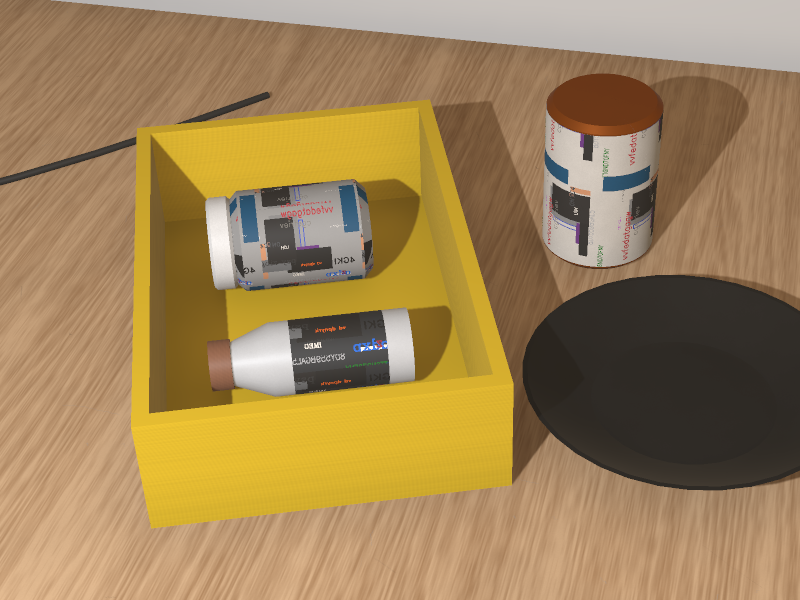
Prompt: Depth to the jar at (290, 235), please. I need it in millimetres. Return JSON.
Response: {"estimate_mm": 921}

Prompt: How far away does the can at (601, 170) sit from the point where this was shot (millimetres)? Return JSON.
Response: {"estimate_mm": 920}

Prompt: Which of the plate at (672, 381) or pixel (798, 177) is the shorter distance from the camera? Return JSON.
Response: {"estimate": "plate at (672, 381)"}

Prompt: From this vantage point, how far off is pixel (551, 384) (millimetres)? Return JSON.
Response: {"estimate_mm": 859}

